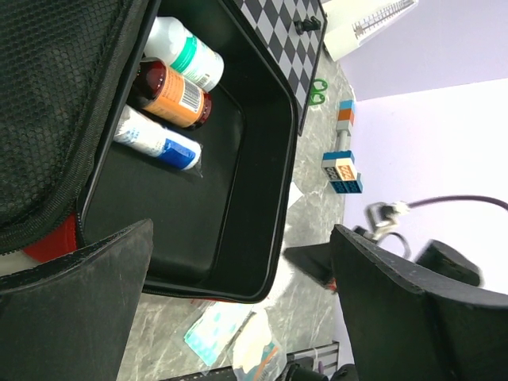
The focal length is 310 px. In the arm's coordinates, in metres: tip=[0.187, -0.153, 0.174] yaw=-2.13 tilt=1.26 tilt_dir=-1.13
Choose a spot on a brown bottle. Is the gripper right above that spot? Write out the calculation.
Brown bottle: at (161, 91)
Where the gripper would land: (62, 219)
Offset right in the image ≈ 0.050 m
Offset up in the image ≈ 0.106 m
Image right, in the arm's axes = (cos(yaw), sin(yaw)) = (cos(-2.13), sin(-2.13)) = (-0.531, -0.848)
Image up, in the arm's axes = (-sin(yaw), cos(yaw)) = (0.848, -0.531)
Move = offset right × image right + offset up × image up = 0.050 × (-0.531, -0.848) + 0.106 × (0.848, -0.531) = (0.063, -0.099) m
New position = tip + move = (0.187, -0.153) + (0.063, -0.099) = (0.250, -0.252) m
Distance to move = √(0.063² + (-0.099)²) = 0.117 m
Lined up (within 0.02 m)? 0.117 ≥ 0.02, so no
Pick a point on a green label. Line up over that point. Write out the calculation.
Green label: at (184, 59)
Where the gripper would land: (62, 219)
Offset right in the image ≈ 0.078 m
Offset up in the image ≈ 0.145 m
Image right, in the arm's axes = (cos(yaw), sin(yaw)) = (cos(-2.13), sin(-2.13)) = (-0.531, -0.848)
Image up, in the arm's axes = (-sin(yaw), cos(yaw)) = (0.848, -0.531)
Move = offset right × image right + offset up × image up = 0.078 × (-0.531, -0.848) + 0.145 × (0.848, -0.531) = (0.082, -0.143) m
New position = tip + move = (0.187, -0.153) + (0.082, -0.143) = (0.269, -0.296) m
Distance to move = √(0.082² + (-0.143)²) = 0.165 m
Already lined up (within 0.02 m)? 0.165 ≥ 0.02, so no
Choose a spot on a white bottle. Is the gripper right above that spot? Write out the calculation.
White bottle: at (171, 43)
Where the gripper would land: (62, 219)
Offset right in the image ≈ 0.060 m
Offset up in the image ≈ 0.152 m
Image right, in the arm's axes = (cos(yaw), sin(yaw)) = (cos(-2.13), sin(-2.13)) = (-0.531, -0.848)
Image up, in the arm's axes = (-sin(yaw), cos(yaw)) = (0.848, -0.531)
Move = offset right × image right + offset up × image up = 0.060 × (-0.531, -0.848) + 0.152 × (0.848, -0.531) = (0.097, -0.132) m
New position = tip + move = (0.187, -0.153) + (0.097, -0.132) = (0.284, -0.285) m
Distance to move = √(0.097² + (-0.132)²) = 0.164 m
Lined up (within 0.02 m)? 0.164 ≥ 0.02, so no
